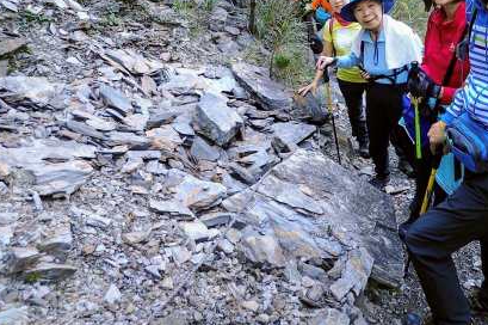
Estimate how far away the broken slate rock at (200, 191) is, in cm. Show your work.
Endpoints: (176, 185), (223, 197)
True span ≈ 30.9 cm
Span in the image = √((223 − 176)² + (197 − 185)²) = 49 px
Focal length ≈ 460 px
Distance from the camera = focal length × true span ÷ span in the image = 460 × 30.9 ÷ 49 = 290.1 cm
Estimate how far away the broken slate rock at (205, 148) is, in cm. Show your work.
Endpoints: (189, 150), (219, 150)
True span ≈ 23.1 cm
Span in the image = 219 − 189 = 30 px
Distance from the camera = focal length × true span ÷ span in the image = 460 × 23.1 ÷ 30 = 354.2 cm
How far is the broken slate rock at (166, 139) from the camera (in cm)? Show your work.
Endpoints: (156, 127), (172, 151)
True span ≈ 21.3 cm
Span in the image = √((172 − 156)² + (151 − 127)²) = 29 px
Distance from the camera = focal length × true span ÷ span in the image = 460 × 21.3 ÷ 29 = 337.9 cm
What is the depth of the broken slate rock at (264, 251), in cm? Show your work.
Endpoints: (237, 248), (285, 256)
True span ≈ 27.2 cm
Span in the image = √((285 − 237)² + (256 − 248)²) = 49 px
Distance from the camera = focal length × true span ÷ span in the image = 460 × 27.2 ÷ 49 = 255.3 cm
